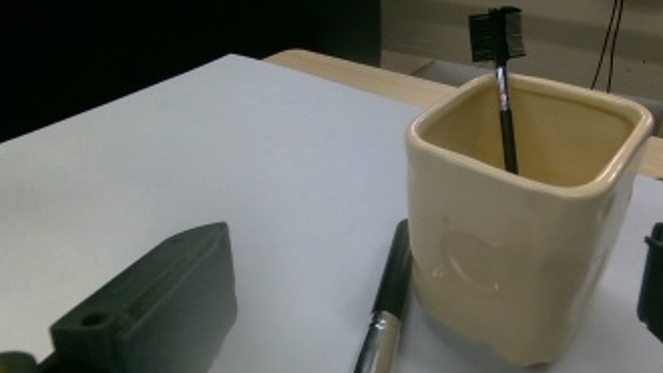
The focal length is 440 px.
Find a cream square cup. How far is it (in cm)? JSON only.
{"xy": [515, 233], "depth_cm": 15.6}
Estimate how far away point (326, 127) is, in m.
0.408
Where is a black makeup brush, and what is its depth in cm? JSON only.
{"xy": [493, 25], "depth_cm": 20.1}
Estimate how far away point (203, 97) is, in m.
0.481
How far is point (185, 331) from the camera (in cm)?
7.1
